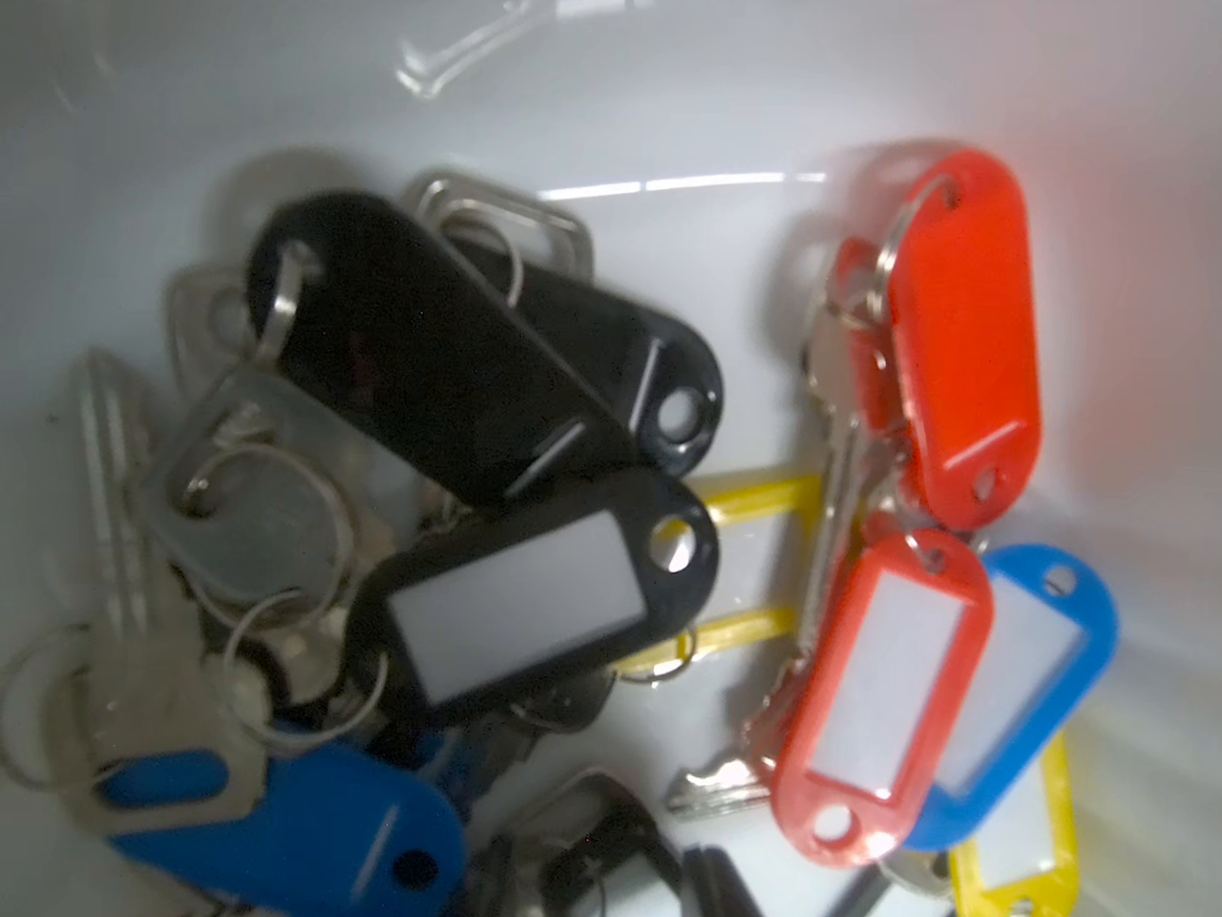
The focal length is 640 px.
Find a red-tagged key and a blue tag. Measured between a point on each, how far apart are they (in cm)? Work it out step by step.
Red-tagged key: at (896, 655), depth ≈ 9.1 cm
Blue tag: at (1049, 651), depth ≈ 9.4 cm
Gap across the image ≈ 2.4 cm
Depth gap = 9.4 - 9.1 = 0.3 cm
Straight-line distance = √(gap across the image² + depth gap²) = √(2.4² + 0.3²) = 2.4 cm
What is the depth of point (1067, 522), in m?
0.102
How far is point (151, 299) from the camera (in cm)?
7.5
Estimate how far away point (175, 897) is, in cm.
9.2
